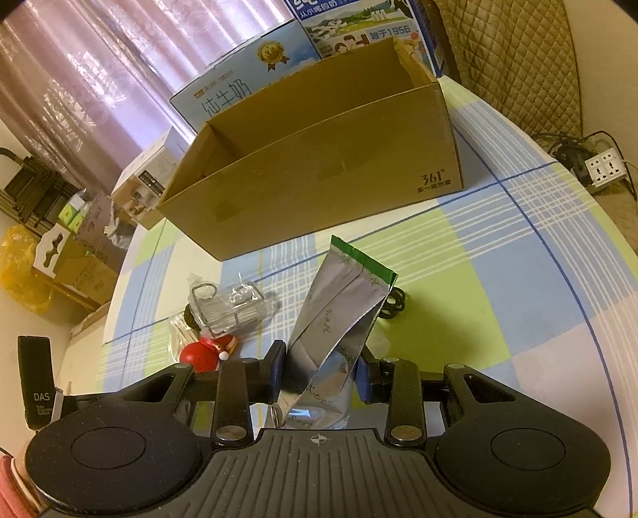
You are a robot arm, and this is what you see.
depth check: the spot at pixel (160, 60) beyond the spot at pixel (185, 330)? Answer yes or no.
yes
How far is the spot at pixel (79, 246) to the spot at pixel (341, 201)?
118.8 cm
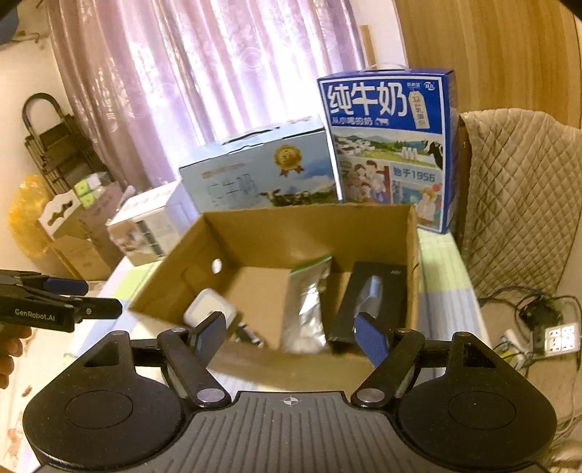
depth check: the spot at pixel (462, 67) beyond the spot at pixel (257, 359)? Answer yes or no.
yes
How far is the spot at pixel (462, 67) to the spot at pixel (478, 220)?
32.0 cm
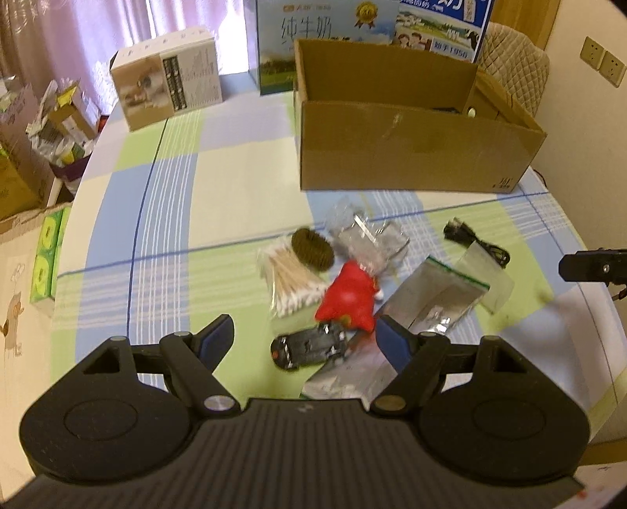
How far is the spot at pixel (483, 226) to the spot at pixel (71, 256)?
54.9 cm
